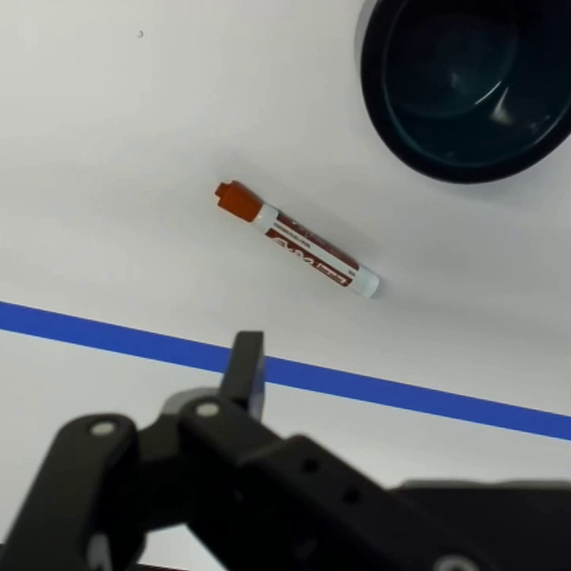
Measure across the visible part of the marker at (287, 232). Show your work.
True size ≈ 12.1 cm
Opposite edges: (218, 187), (375, 290)
Size in pixels = √((375 − 218)² + (290 − 187)²) = 188 px
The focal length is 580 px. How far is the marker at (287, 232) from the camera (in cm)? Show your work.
Distance from the camera = focal length × true size / size in pixels = 580 × 12.1 / 188 = 37.3 cm
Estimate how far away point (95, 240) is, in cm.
37.6
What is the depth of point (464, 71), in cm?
30.9
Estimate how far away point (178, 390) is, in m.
0.438
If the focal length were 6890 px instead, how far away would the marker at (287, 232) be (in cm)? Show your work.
Distance from the camera = focal length × true size / size in pixels = 6890 × 12.1 / 188 = 443.5 cm
